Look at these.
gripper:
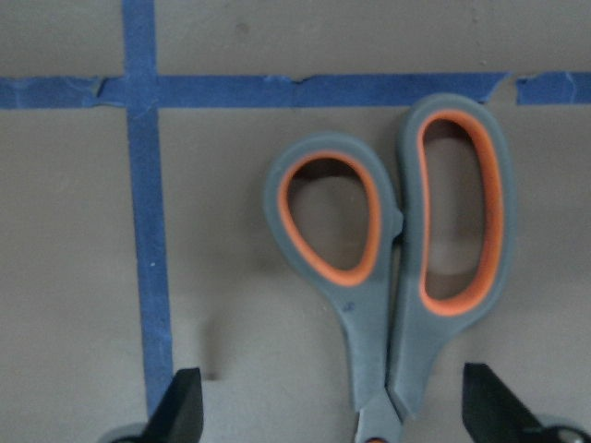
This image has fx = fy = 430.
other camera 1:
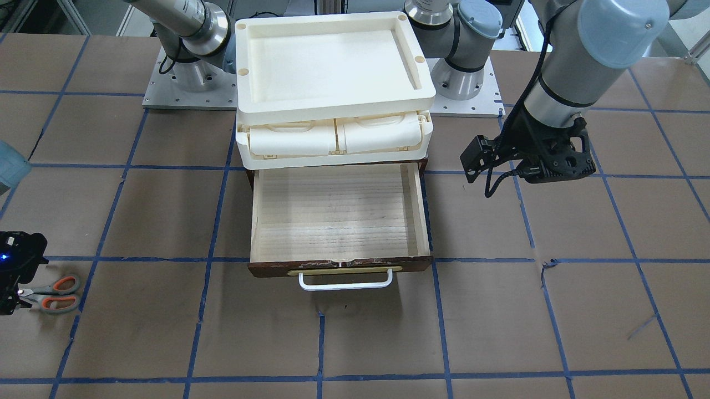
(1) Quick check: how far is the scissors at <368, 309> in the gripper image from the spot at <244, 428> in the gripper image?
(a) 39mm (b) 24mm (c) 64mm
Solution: c
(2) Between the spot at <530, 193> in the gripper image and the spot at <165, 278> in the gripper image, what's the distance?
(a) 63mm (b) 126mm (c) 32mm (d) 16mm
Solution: b
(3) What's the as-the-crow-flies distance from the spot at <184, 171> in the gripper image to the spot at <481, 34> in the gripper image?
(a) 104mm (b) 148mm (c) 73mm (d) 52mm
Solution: a
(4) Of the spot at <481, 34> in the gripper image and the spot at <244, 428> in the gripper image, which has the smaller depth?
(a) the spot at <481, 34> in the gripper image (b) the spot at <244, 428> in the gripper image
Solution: a
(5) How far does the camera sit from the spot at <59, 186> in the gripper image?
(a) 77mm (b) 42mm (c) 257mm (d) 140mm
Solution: d
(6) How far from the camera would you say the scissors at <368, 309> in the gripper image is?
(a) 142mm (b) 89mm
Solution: a
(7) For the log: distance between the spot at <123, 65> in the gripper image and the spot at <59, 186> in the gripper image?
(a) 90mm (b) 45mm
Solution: b
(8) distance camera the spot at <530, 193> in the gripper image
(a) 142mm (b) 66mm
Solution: a
